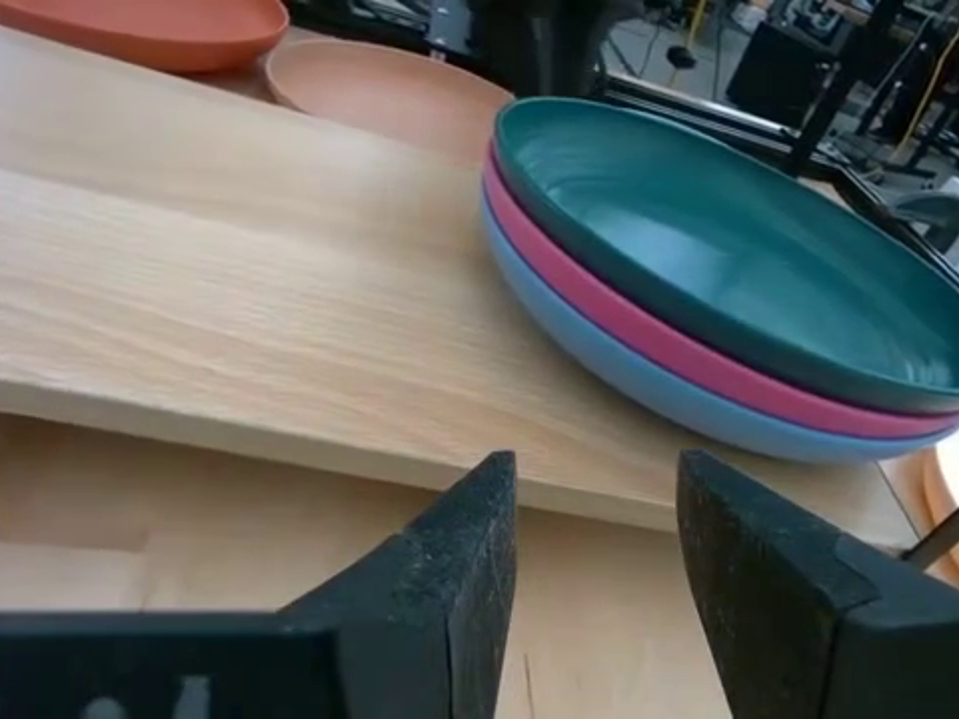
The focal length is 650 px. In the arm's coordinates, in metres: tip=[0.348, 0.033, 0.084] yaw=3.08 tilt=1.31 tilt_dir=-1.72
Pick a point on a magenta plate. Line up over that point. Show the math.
Magenta plate: pixel (570, 272)
Going straight down, the gripper lands at: (516, 638)
Gap right in the picture ≈ -0.003 m
Gap up in the picture ≈ 0.079 m
Picture right, in the arm's axes = (cos(yaw), sin(yaw)) = (cos(3.08), sin(3.08)) = (-0.998, 0.062)
Picture up, in the arm's axes = (-sin(yaw), cos(yaw)) = (-0.062, -0.998)
Move = gap right * picture right + gap up * picture up = -0.003 * (-0.998, 0.062) + 0.079 * (-0.062, -0.998) = (-0.002, -0.079) m
Goal = tip + move = (0.348, 0.033) + (-0.002, -0.079) = (0.346, -0.046) m
Distance to move = sqrt((-0.002)^2 + (-0.079)^2) = 0.079 m
Lined up already (within 0.02 m)? 0.079 >= 0.02, so no
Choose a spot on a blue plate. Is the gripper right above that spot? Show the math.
Blue plate: pixel (598, 340)
Going straight down, the gripper lands at: (516, 638)
Gap right in the picture ≈ 0.011 m
Gap up in the picture ≈ 0.071 m
Picture right, in the arm's axes = (cos(yaw), sin(yaw)) = (cos(3.08), sin(3.08)) = (-0.998, 0.062)
Picture up, in the arm's axes = (-sin(yaw), cos(yaw)) = (-0.062, -0.998)
Move = gap right * picture right + gap up * picture up = 0.011 * (-0.998, 0.062) + 0.071 * (-0.062, -0.998) = (-0.015, -0.070) m
Goal = tip + move = (0.348, 0.033) + (-0.015, -0.070) = (0.333, -0.037) m
Distance to move = sqrt((-0.015)^2 + (-0.070)^2) = 0.072 m
Lined up (within 0.02 m)? 0.072 >= 0.02, so no
